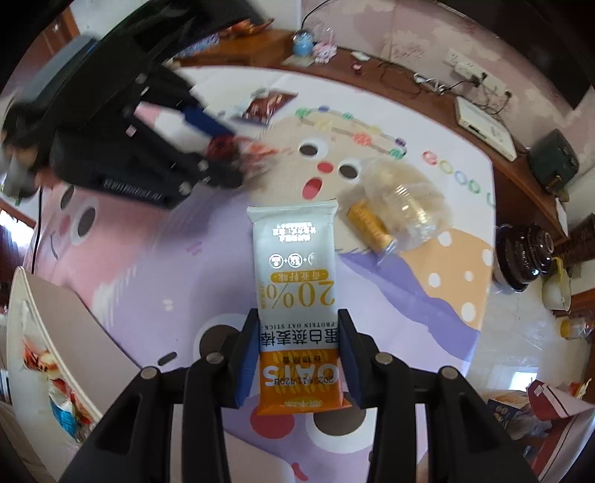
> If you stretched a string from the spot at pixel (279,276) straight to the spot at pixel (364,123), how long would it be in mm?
about 209 mm
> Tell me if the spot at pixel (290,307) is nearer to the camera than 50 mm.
nope
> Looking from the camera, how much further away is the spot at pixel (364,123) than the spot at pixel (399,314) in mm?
about 58 mm
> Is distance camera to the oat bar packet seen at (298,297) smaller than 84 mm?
nope
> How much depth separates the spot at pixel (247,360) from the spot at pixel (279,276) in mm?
about 29 mm
